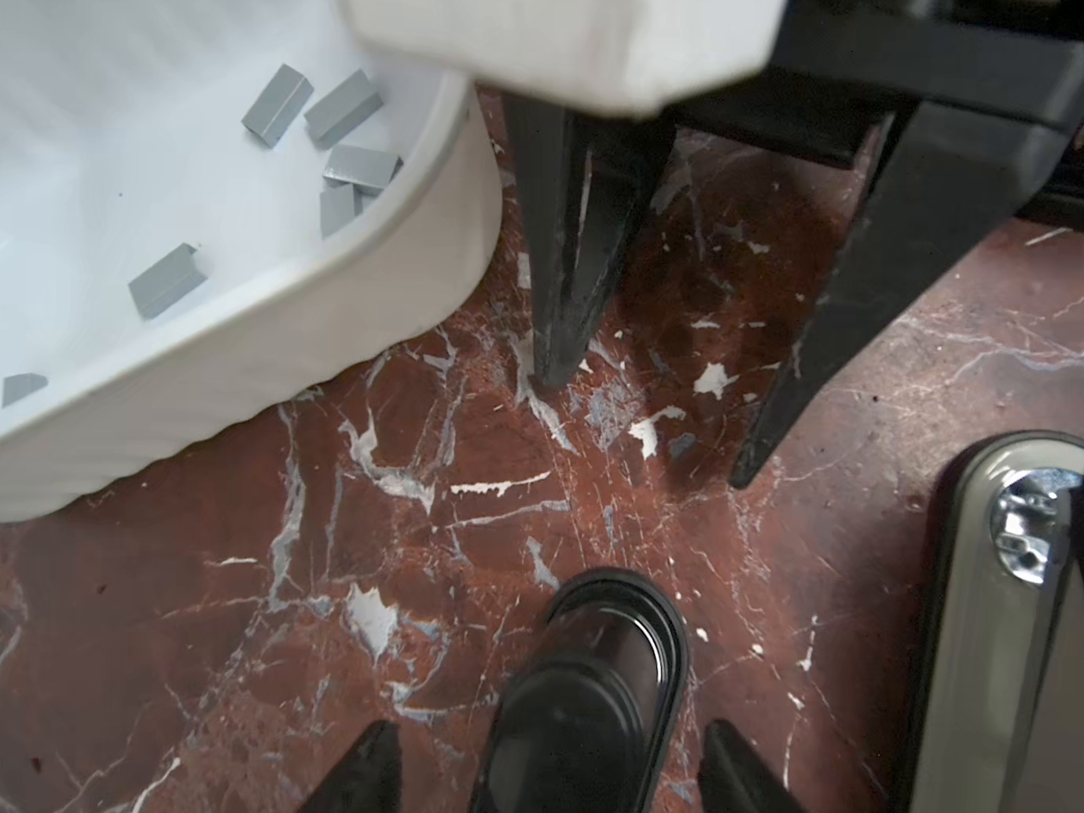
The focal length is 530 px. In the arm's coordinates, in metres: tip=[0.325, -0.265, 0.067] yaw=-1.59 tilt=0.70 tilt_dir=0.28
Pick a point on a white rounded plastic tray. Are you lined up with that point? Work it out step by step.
White rounded plastic tray: at (27, 142)
Where the gripper would land, going straight down: (547, 752)
Gap right in the picture: about -0.221 m
Gap up in the picture: about 0.186 m
Picture right, in the arm's axes = (cos(yaw), sin(yaw)) = (cos(-1.59), sin(-1.59)) = (-0.019, -1.000)
Picture up, in the arm's axes = (-sin(yaw), cos(yaw)) = (1.000, -0.019)
Move = gap right * picture right + gap up * picture up = -0.221 * (-0.019, -1.000) + 0.186 * (1.000, -0.019) = (0.190, 0.217) m
New position = tip + move = (0.325, -0.265) + (0.190, 0.217) = (0.515, -0.048) m
Distance to move = sqrt(0.190^2 + 0.217^2) = 0.288 m
Lined up (within 0.02 m)? 0.288 >= 0.02, so no
